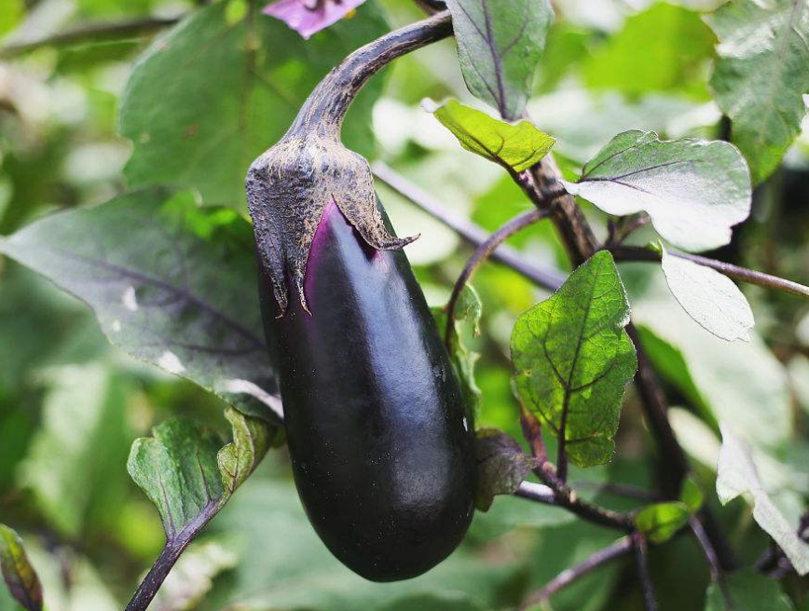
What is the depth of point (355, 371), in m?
0.356
